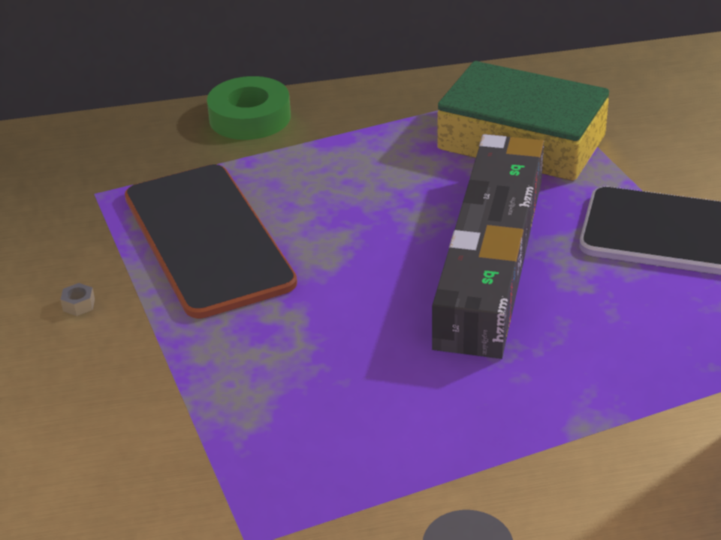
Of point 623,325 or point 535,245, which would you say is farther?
point 535,245

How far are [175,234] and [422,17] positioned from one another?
18.90 inches

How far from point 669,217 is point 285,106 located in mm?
308

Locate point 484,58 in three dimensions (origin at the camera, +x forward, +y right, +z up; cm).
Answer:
(133.2, 12.5, 21.4)

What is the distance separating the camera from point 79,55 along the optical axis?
1.25 m

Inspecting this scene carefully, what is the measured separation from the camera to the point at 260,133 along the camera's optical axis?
101.6 centimetres

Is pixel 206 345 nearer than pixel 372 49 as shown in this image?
Yes

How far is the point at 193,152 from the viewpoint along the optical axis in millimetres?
1005

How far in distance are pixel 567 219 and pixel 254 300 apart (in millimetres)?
229

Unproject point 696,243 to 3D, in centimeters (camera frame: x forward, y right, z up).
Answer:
(88.1, 22.4, 1.8)

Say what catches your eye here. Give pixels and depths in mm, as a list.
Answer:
- box (488,248): 837 mm
- sponge (524,115): 955 mm

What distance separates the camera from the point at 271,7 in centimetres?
125.4

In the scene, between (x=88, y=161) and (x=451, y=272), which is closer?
(x=451, y=272)

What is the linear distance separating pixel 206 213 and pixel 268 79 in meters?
0.17

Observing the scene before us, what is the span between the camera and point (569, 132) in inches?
36.80

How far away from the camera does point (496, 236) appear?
0.85 m

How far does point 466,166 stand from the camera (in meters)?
0.98

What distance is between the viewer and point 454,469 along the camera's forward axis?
739 millimetres
